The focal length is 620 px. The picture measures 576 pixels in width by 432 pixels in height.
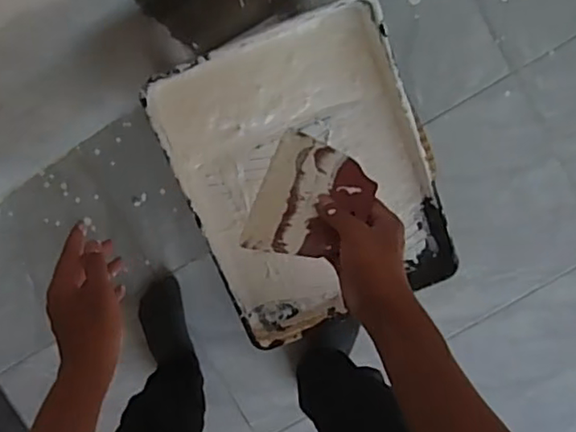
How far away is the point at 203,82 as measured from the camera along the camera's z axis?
0.718 metres

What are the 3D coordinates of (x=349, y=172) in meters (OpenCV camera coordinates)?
(0.057, -0.040, 0.584)

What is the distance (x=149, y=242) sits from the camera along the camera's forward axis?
1.209 metres

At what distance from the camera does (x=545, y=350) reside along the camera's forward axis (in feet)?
3.978

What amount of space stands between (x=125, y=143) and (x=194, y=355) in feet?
1.404

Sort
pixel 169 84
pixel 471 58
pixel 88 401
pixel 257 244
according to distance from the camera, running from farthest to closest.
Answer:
pixel 471 58 > pixel 169 84 > pixel 257 244 > pixel 88 401

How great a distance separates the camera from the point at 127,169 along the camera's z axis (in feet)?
3.867

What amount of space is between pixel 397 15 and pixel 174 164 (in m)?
0.656

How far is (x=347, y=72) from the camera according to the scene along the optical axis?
0.736 m

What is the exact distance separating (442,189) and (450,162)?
0.177 feet

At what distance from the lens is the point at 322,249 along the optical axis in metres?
0.568

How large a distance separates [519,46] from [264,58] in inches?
25.69

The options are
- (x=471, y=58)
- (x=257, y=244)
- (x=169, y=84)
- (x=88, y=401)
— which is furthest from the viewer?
(x=471, y=58)

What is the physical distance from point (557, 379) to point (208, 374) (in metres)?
0.692

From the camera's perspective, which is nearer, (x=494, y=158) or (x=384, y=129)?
(x=384, y=129)

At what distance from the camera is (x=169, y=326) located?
3.924 ft

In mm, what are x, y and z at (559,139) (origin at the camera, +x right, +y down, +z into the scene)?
(514, -143, 1190)

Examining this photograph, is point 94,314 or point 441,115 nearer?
point 94,314

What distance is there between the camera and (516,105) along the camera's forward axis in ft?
3.859

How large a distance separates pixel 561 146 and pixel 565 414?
0.524 m

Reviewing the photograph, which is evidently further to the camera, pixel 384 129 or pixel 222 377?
pixel 222 377

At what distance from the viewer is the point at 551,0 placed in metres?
1.166

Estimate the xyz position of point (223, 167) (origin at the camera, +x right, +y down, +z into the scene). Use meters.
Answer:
(-0.079, -0.057, 0.747)
